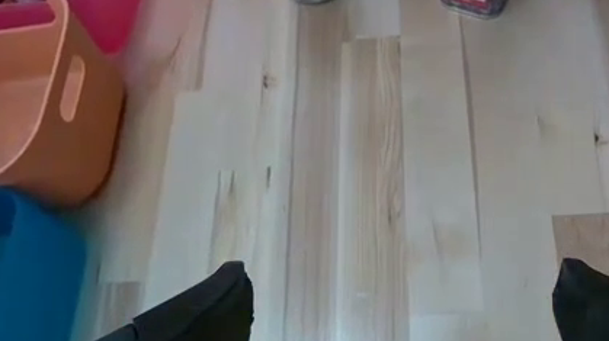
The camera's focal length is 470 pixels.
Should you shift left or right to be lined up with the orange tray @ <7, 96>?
From the hand's current position, the orange tray @ <7, 96> is to the left.
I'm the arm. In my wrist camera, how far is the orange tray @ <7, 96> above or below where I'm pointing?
On the wrist cam picture, the orange tray @ <7, 96> is away from where the fingers aim, vertically, by 0.3 in up.
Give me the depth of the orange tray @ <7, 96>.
The distance between the lens and the orange tray @ <7, 96> is 15.5 in.
